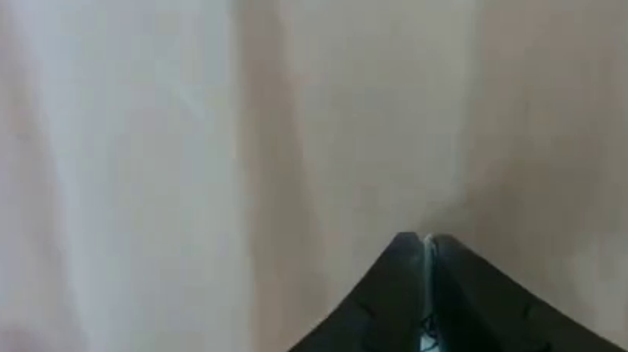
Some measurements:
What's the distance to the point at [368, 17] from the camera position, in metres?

0.094 m

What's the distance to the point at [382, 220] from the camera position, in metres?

0.109 m

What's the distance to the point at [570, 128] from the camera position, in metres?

0.095 m

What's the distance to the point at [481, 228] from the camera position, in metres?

0.106 m

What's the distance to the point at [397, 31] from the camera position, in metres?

0.094 m

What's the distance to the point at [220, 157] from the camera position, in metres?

0.109 m

